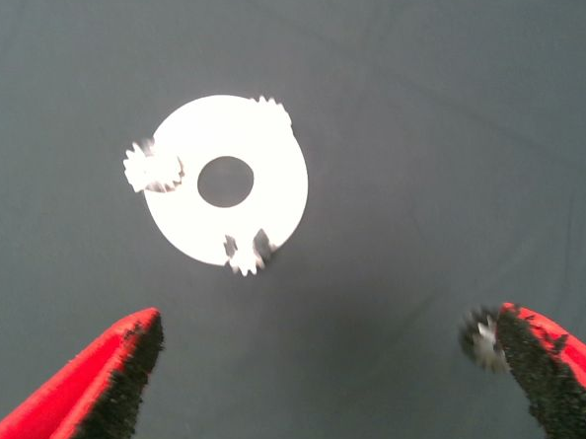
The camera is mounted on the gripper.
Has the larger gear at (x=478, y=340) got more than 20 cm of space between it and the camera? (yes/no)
yes

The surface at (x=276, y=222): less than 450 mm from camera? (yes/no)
yes

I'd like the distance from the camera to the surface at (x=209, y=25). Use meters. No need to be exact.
0.33 m

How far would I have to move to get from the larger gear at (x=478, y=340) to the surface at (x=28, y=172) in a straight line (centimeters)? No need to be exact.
42 cm

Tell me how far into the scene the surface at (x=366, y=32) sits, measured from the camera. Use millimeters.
345 mm

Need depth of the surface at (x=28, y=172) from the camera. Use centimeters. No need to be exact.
32 cm

